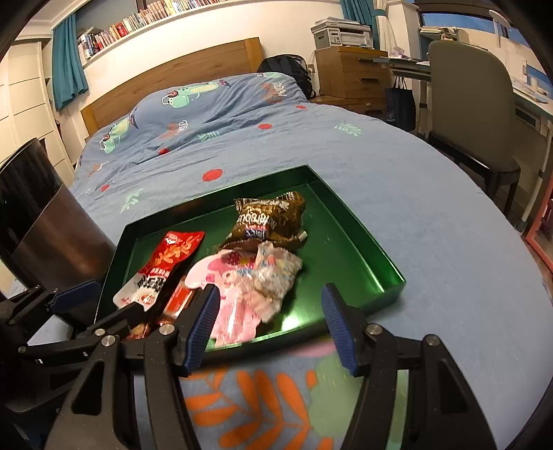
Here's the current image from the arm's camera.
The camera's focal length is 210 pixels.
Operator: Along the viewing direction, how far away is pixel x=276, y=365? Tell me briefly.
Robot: 5.4 in.
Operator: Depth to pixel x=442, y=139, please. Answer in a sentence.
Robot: I'd estimate 23.8 in.
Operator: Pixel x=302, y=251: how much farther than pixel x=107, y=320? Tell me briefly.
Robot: Approximately 4.8 in.
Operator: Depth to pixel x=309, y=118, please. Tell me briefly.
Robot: Roughly 22.8 in from the viewpoint.
